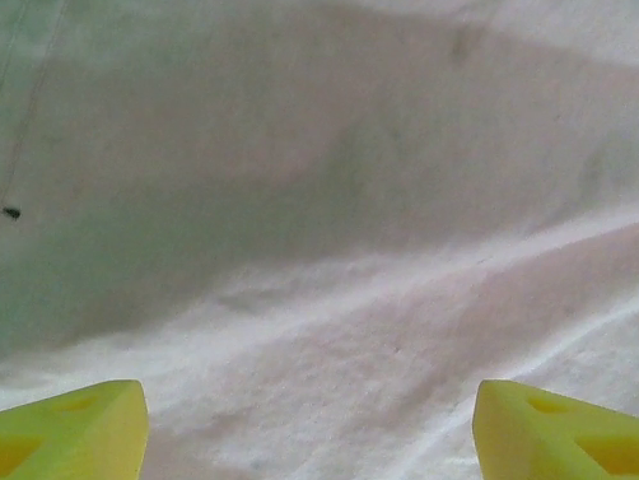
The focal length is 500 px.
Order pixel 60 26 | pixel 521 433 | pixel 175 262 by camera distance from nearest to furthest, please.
pixel 521 433
pixel 60 26
pixel 175 262

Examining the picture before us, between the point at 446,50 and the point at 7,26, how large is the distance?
0.099m

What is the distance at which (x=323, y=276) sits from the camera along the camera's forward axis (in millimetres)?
133

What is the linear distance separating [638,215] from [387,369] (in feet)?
0.292

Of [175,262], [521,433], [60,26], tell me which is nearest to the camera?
[521,433]

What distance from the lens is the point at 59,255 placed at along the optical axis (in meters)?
0.115

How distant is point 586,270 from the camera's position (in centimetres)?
15.4

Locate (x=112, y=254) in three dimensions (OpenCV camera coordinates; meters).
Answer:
(-0.049, 0.003, 0.118)

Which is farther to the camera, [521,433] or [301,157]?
[301,157]

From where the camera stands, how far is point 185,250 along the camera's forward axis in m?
0.122

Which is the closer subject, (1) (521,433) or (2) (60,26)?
(1) (521,433)

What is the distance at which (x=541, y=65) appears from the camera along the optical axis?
131mm

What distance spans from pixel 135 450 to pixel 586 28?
0.477 ft

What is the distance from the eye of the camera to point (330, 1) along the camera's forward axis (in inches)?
4.45

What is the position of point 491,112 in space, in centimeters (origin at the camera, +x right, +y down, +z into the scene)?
(4.5, -3.3, 13.1)

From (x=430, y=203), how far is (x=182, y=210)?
64 mm

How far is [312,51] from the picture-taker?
11.5cm

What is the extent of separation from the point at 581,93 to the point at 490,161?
3.1 cm

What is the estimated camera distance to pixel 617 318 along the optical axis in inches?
6.39

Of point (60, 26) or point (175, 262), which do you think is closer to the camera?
point (60, 26)

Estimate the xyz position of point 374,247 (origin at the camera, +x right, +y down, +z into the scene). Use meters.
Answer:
(0.015, 0.002, 0.134)

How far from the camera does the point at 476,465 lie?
0.541 feet

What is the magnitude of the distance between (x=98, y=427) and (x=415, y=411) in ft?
0.336
